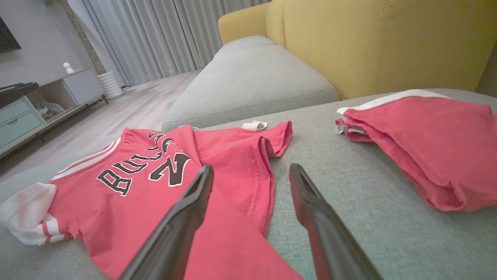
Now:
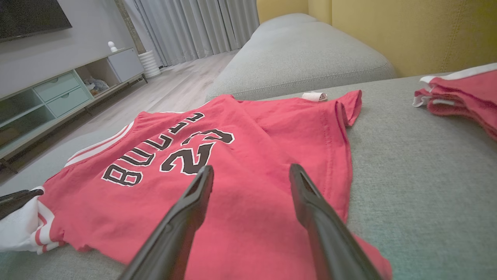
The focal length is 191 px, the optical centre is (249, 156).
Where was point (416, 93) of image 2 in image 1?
[336, 122]
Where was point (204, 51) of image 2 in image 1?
[169, 71]
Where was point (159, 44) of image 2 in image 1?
[120, 64]
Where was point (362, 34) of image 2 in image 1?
[310, 57]
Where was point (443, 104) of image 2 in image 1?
[356, 132]
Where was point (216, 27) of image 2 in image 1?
[180, 48]
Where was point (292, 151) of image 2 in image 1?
[224, 185]
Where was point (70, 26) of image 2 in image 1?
[18, 48]
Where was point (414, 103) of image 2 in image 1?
[336, 131]
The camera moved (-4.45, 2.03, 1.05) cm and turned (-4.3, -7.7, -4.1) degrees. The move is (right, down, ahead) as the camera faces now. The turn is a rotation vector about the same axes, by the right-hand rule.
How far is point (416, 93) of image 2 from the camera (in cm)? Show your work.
Match in image 1: (336, 122)
Lens distortion: too large to triangulate
Depth ≈ 21.1 cm
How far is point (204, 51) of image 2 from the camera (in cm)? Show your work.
Match in image 1: (169, 71)
Lens distortion: small
With the camera's turn undone = (169, 71) rotated by (4.3, 7.7, 4.1) degrees = (202, 53)
Shift in x = 202 - 204 = -2 px, too small to triangulate
Depth ≈ 346.8 cm
